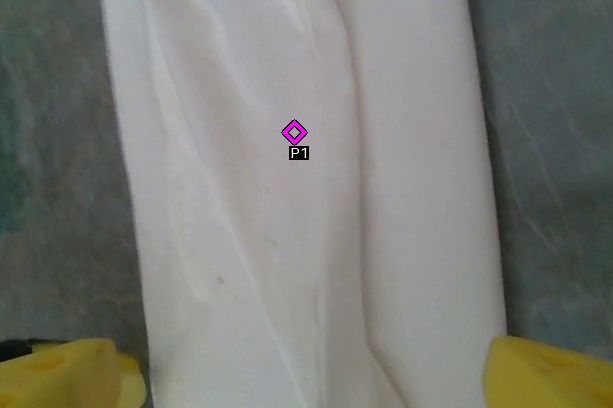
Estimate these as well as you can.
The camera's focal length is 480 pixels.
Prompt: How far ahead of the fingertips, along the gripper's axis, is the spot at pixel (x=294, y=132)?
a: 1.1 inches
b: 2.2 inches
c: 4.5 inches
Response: c

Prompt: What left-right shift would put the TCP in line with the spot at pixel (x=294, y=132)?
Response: left: 0.1 inches

